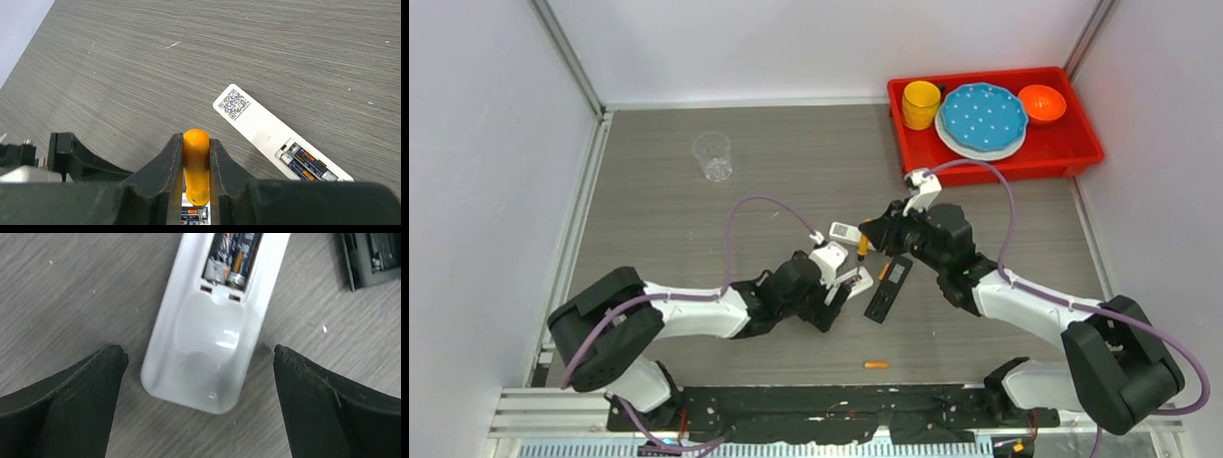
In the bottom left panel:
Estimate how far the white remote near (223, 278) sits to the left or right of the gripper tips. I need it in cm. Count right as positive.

1

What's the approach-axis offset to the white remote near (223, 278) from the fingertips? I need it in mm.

19

